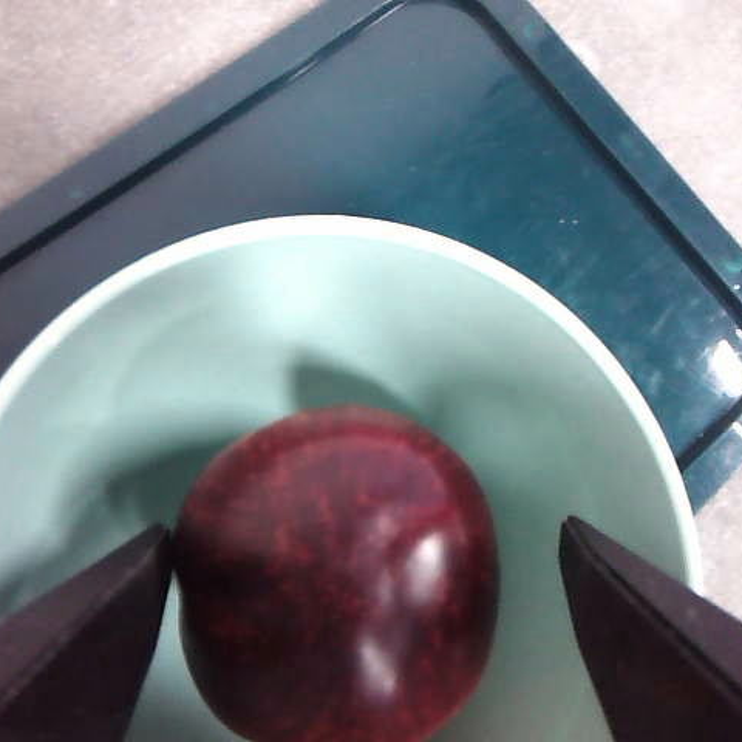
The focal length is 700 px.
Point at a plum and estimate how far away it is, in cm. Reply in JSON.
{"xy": [336, 572], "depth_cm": 10.2}
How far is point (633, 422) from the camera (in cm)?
12.2
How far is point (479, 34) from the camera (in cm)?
20.1
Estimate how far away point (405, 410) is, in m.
0.172
